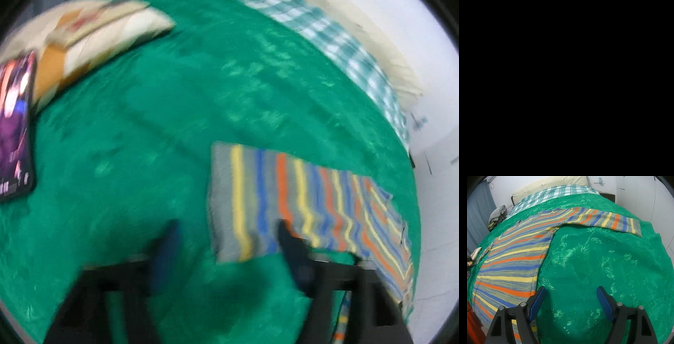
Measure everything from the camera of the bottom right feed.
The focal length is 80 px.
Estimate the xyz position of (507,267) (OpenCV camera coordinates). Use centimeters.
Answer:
(-16.3, 1.6, 16.6)

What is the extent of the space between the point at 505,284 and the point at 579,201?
1.750 ft

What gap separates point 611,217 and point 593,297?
0.235 m

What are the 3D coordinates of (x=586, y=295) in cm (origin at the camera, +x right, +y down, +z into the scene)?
(2.2, 4.8, 10.5)

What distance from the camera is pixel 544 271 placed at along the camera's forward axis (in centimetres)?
14.1

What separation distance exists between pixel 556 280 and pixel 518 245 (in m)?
0.179

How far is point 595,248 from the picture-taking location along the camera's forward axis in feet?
0.497

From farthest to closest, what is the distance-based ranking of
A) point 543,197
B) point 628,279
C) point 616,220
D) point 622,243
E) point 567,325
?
point 543,197, point 616,220, point 622,243, point 628,279, point 567,325

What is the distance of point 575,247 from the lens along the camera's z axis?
0.163 meters

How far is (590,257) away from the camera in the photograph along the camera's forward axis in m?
0.142

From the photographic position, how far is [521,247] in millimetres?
202

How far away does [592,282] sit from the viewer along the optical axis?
11.4 centimetres

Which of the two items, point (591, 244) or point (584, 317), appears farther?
point (591, 244)

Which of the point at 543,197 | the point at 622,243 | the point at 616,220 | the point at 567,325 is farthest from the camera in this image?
the point at 543,197

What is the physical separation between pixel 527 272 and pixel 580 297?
11.0 centimetres

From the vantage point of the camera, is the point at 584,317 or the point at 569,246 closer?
the point at 584,317

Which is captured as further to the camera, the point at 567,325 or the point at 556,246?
the point at 556,246

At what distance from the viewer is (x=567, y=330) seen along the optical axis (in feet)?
0.256

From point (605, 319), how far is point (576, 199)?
25.45 inches

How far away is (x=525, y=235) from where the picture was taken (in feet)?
0.796

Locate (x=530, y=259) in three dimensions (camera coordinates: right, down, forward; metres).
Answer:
(-0.086, -0.002, 0.165)

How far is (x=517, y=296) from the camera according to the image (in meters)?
0.115

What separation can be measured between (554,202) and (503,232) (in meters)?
0.434
